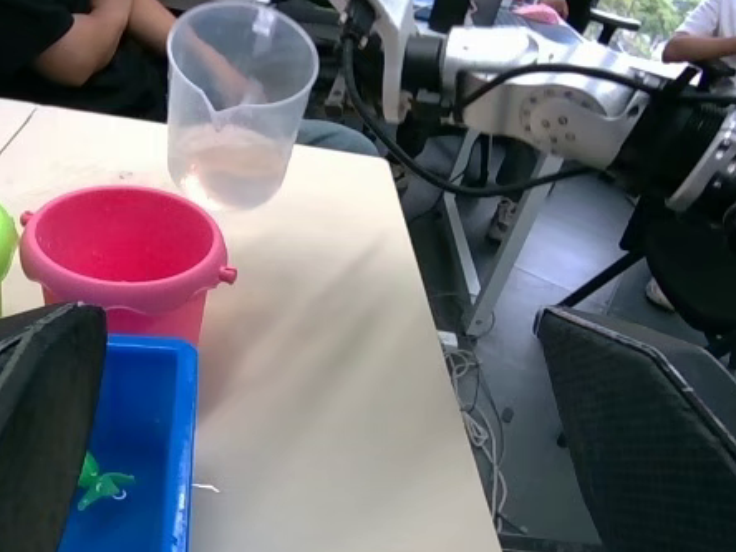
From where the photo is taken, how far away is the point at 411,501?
0.353 meters

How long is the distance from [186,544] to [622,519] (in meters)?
0.179

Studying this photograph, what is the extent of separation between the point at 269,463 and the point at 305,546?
52mm

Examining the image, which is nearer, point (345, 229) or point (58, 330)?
point (58, 330)

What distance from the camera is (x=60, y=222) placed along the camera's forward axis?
1.130 ft

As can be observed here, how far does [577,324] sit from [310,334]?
36.4cm

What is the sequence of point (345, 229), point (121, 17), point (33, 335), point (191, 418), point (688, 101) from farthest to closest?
point (121, 17), point (345, 229), point (688, 101), point (191, 418), point (33, 335)

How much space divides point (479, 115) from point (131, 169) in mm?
318

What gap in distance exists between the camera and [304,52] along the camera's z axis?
0.373 meters

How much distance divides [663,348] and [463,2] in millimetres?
1051

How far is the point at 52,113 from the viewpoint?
0.635m

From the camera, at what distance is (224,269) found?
0.344 m

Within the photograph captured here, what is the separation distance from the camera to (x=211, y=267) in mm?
328

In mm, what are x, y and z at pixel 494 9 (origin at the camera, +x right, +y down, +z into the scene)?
(196, -418, 1045)

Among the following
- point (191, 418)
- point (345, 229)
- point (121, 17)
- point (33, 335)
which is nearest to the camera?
point (33, 335)

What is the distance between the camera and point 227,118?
0.384 m

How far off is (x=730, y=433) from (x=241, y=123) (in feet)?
1.166

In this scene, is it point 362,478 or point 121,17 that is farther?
point 121,17

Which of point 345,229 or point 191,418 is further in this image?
point 345,229

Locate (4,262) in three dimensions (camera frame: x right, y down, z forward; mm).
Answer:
(-183, -7, 310)

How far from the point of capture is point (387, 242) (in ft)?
1.842

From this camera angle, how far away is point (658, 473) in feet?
0.233

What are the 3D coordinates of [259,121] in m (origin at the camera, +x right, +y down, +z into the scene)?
(-0.065, -0.091, 0.382)
